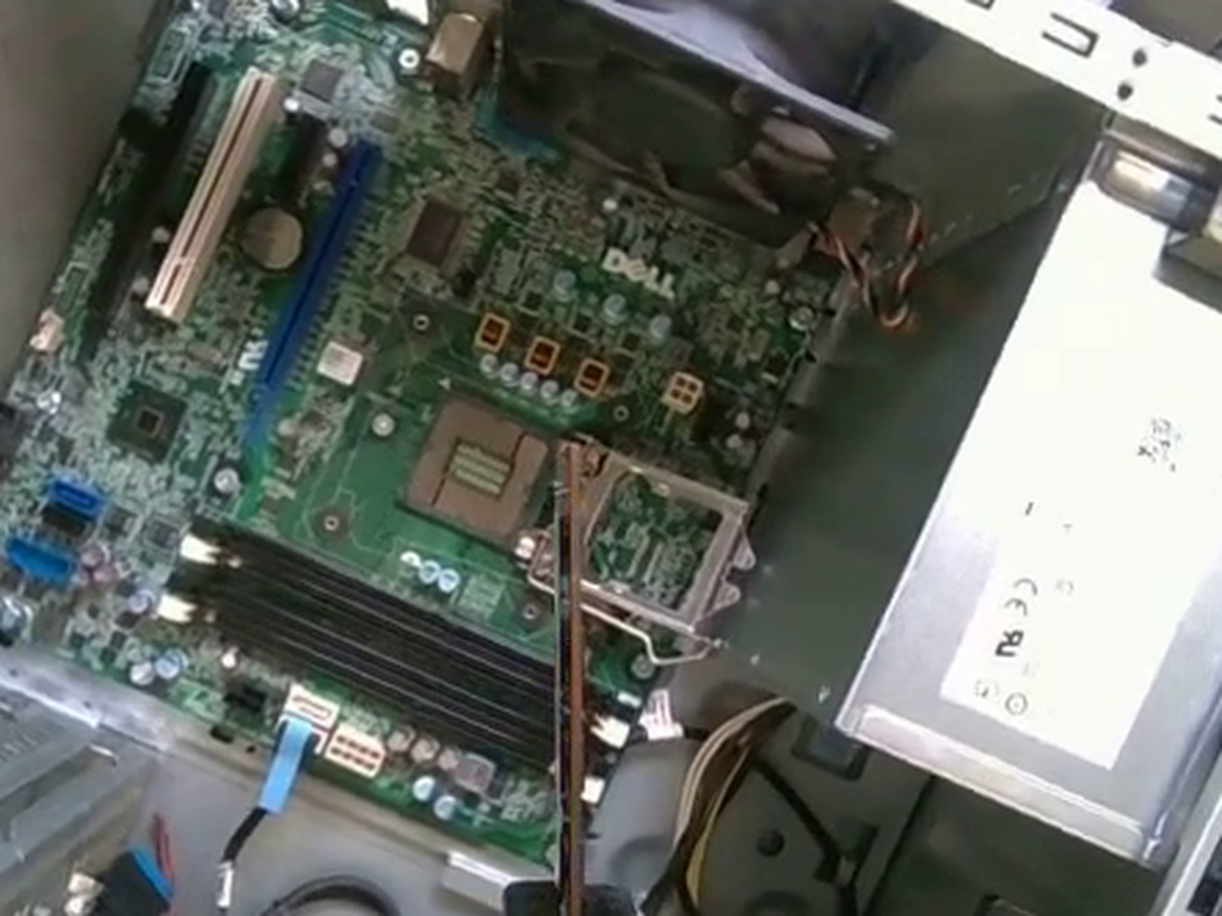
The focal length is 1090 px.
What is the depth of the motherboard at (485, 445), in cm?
36.5
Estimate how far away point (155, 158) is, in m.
0.363
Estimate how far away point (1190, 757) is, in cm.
23.9
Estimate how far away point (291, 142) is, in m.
0.365
